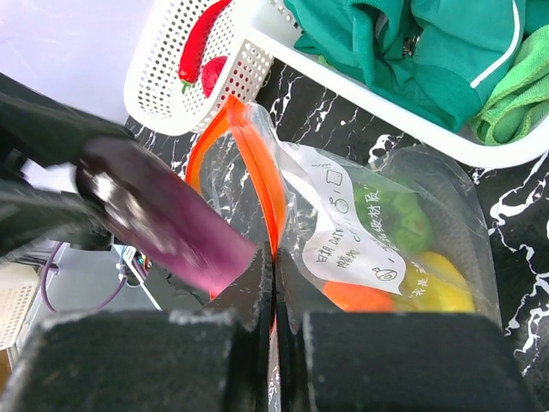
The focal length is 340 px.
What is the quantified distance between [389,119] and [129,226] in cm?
19.0

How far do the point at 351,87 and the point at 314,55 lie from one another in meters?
0.14

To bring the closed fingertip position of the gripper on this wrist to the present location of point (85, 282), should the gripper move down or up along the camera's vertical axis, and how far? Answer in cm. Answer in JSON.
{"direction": "down", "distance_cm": 12.6}

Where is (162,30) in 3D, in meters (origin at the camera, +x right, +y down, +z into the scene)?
(-0.188, -0.292, 0.543)

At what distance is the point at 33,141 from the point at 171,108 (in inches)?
16.54

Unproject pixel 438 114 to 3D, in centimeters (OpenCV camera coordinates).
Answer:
(13.4, -7.9, 27.8)

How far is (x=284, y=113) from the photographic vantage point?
445 millimetres

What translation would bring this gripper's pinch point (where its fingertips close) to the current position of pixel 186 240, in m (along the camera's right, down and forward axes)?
(-0.043, -0.004, 0.016)

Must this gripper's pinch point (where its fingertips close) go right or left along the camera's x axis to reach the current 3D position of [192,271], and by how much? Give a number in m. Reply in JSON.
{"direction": "left", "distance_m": 0.041}

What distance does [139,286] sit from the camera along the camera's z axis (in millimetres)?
558

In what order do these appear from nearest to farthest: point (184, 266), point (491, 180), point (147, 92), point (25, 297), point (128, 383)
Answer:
1. point (128, 383)
2. point (184, 266)
3. point (491, 180)
4. point (147, 92)
5. point (25, 297)

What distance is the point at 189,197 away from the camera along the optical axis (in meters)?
0.17

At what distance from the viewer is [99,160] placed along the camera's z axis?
169 millimetres

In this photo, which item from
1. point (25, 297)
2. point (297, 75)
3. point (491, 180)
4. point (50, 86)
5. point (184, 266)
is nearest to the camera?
point (184, 266)

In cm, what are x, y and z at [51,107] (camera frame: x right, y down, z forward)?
(-11.8, -5.3, 17.2)

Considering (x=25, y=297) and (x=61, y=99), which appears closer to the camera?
(x=61, y=99)

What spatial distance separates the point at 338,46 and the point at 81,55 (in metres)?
0.55

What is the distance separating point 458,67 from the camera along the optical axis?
261 millimetres

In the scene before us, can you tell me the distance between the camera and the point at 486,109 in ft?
0.86

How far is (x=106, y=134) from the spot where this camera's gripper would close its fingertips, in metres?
0.11

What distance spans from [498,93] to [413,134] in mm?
81

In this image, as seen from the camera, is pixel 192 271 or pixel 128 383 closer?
pixel 128 383

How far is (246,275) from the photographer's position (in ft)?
0.35

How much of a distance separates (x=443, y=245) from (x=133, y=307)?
1.594ft

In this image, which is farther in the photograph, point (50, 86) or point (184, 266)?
point (50, 86)

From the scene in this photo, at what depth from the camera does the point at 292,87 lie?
0.45 metres

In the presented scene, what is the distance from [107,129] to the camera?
0.18 m
